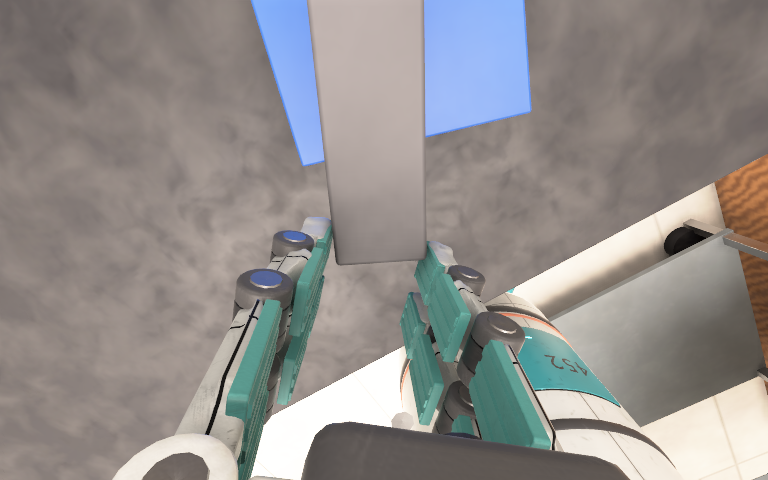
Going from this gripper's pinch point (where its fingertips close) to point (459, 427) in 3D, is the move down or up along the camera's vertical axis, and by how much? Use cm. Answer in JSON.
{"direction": "down", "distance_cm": 3.1}

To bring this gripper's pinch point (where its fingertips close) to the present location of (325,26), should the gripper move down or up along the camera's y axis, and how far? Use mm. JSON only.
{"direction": "up", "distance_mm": 97}

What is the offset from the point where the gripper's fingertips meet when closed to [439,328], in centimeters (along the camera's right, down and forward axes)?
(2.5, 0.6, -2.9)

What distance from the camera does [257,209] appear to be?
12.02 inches

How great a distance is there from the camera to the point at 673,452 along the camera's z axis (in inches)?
61.41

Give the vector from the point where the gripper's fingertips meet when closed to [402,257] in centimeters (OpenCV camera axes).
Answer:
(1.4, -1.7, 0.0)

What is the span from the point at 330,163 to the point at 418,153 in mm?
34

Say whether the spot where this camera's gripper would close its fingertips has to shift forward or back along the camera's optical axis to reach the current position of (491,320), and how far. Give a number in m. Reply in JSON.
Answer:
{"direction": "back", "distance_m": 0.047}

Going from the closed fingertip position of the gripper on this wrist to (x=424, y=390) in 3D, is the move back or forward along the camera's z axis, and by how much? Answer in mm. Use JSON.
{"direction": "back", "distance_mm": 27}

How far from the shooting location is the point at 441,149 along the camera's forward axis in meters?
0.293

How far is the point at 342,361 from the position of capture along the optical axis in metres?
0.368

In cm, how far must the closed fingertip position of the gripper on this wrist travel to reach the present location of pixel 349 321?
21.3

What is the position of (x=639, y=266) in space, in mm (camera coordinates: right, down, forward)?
(904, 94, 1210)

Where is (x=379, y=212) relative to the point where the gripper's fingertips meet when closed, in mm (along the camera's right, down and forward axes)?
(4, -36, -7)

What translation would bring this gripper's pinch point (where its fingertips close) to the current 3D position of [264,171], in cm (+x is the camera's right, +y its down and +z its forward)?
(-9.6, -8.3, 14.6)

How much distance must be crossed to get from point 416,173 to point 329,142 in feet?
0.117

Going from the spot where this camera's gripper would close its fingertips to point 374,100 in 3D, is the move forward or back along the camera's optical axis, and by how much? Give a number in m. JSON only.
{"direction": "back", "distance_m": 0.022}

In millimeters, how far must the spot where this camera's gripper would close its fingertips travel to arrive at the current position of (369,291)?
194

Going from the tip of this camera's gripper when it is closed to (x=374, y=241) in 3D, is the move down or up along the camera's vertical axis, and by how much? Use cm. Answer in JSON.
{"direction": "up", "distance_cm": 2.4}

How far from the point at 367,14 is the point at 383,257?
3.55 inches
